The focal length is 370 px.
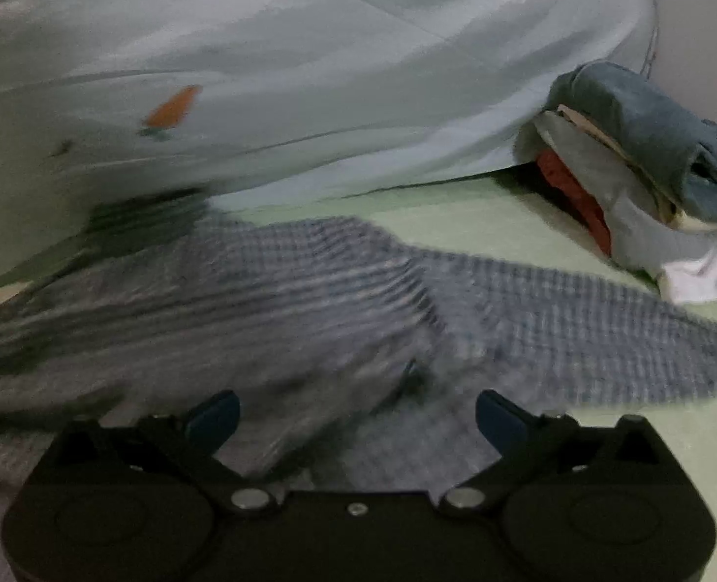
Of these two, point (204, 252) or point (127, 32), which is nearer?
point (127, 32)

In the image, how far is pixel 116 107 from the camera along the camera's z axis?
231 millimetres

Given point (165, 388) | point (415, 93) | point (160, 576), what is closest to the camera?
point (160, 576)

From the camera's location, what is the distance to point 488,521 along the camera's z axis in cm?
4.8

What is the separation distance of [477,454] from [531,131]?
17.96 inches

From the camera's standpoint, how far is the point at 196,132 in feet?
0.93

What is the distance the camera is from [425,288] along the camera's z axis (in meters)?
0.30

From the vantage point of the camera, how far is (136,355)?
0.717 feet

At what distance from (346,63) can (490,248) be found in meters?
0.23

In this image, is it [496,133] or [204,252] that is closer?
[204,252]

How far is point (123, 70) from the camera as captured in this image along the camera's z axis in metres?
0.21

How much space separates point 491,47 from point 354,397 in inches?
14.40

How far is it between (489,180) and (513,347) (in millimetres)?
368

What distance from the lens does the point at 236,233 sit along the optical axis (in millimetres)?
329

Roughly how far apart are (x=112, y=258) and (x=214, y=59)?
216 millimetres

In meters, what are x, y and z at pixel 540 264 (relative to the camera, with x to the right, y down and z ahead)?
(0.189, -0.028, 0.347)

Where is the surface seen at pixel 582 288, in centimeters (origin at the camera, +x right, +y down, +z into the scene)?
(20.4, -0.4, 28.9)

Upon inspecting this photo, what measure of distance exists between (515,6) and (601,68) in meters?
0.14

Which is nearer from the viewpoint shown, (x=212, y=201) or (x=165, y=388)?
(x=165, y=388)

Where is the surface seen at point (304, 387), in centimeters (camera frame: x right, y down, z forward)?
(-3.1, 5.5, 20.1)

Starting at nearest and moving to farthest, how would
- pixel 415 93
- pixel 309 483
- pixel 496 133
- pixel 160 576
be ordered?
pixel 160 576, pixel 309 483, pixel 415 93, pixel 496 133

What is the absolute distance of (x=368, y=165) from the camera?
0.42 meters

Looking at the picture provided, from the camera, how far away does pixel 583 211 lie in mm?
393
